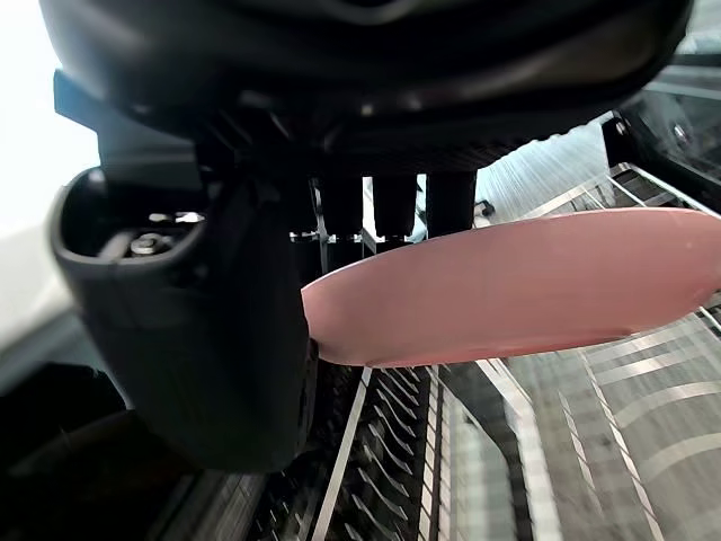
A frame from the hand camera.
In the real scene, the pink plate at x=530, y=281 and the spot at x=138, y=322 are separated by 3.4 inches, point to point.
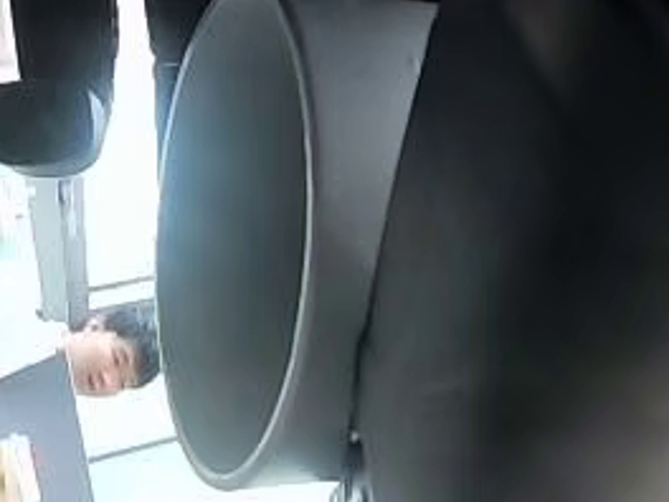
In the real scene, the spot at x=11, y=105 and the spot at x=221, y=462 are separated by 2.8 inches, point to point.
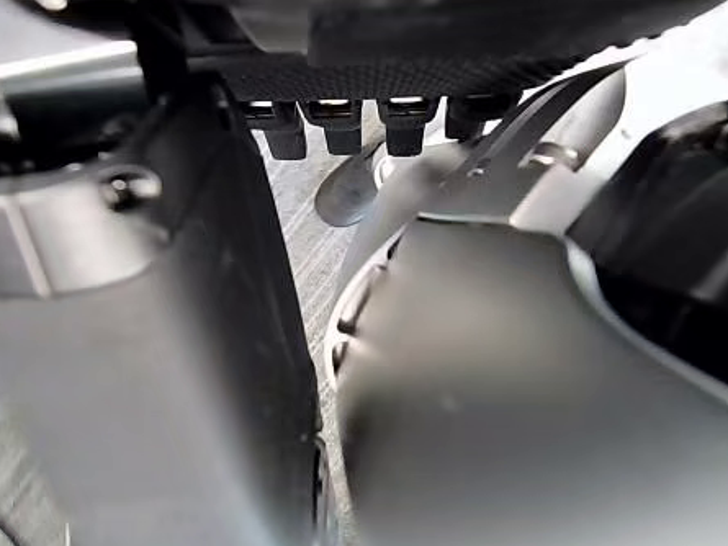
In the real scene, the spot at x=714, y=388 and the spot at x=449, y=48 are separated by 2.1 inches, point to point.
